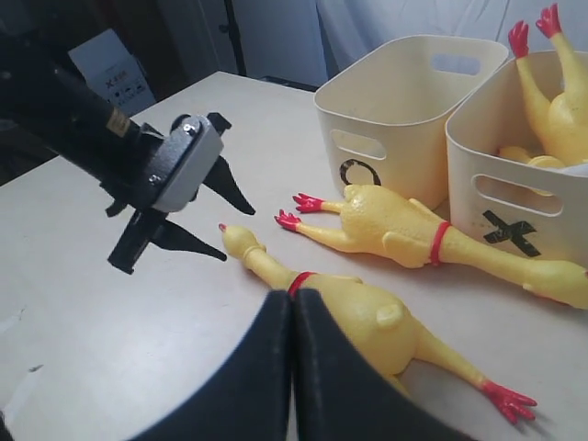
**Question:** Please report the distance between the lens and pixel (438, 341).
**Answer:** approx. 0.414 m

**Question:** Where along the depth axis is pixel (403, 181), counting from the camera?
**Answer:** approx. 0.531 m

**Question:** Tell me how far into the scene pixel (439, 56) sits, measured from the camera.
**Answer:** approx. 0.678 m

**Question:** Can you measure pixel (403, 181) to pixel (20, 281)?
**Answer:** approx. 0.531 m

